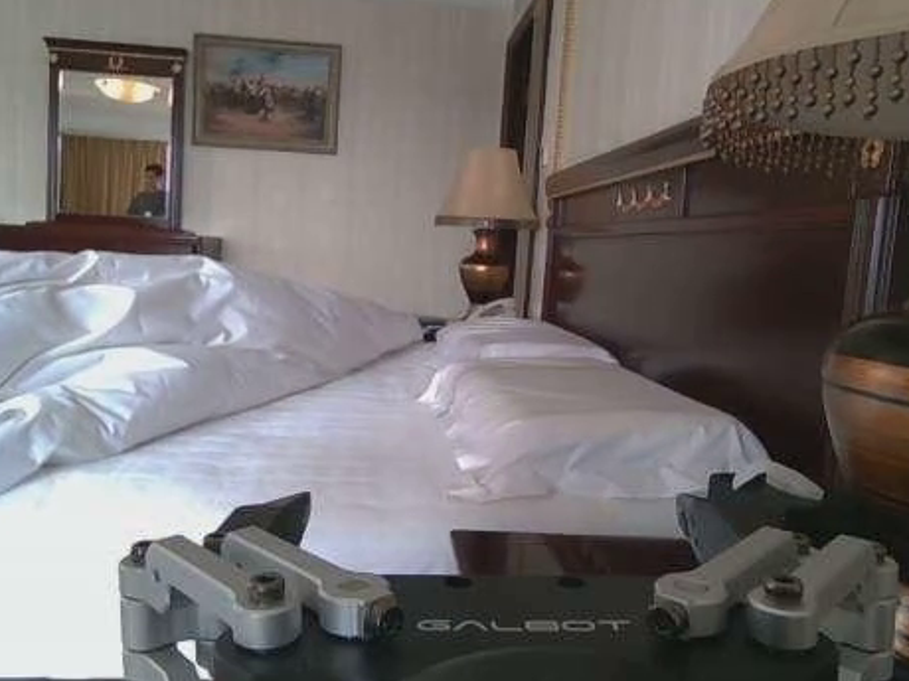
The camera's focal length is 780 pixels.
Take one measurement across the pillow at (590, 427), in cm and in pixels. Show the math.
Real span ≈ 47.8 cm
Opposite edges: (448, 431), (742, 424)
Span in pixels = √((742 - 448)² + (431 - 424)²) = 294 px
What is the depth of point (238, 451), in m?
1.19
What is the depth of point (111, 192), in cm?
426.0
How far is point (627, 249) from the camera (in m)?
1.95
